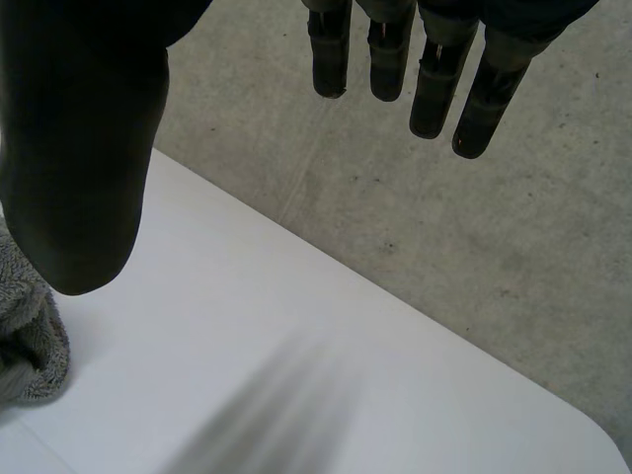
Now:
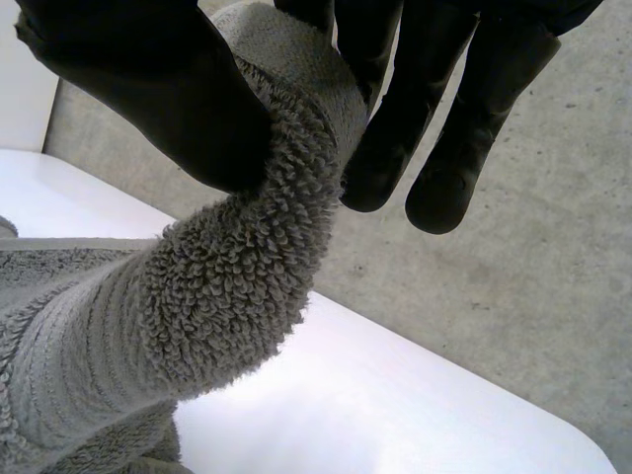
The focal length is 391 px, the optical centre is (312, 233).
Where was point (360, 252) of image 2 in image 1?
[393, 229]
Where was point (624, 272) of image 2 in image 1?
out of view
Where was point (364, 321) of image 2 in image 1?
[391, 298]
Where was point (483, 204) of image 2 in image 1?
[526, 192]
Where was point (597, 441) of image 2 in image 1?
[610, 433]
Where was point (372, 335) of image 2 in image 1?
[398, 313]
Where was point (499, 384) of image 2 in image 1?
[518, 370]
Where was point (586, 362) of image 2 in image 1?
[611, 359]
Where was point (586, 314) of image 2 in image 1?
[619, 312]
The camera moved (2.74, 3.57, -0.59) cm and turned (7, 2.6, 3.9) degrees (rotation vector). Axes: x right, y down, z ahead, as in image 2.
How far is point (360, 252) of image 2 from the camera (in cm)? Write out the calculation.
Same point in image 1: (393, 229)
Lens distortion: small
Without the rotation = (393, 229) rotated by (-7, -2.6, -3.9) degrees = (376, 272)
Shift in y = 272 − 252 = 20 px
Pixels from centre = 272 − 233 = 39 px
Depth = (focal length × move down − pixels from centre × move ahead) ÷ shift = (391 × 3.57 − 39 × (-0.59)) ÷ 20 = (1395.87 − (-23.01)) ÷ 20 = 1418.88 ÷ 20 = 70.9 cm
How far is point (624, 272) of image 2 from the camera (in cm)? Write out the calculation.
Same point in image 1: out of view, so can't triangulate
Depth ≈ 57.4 cm
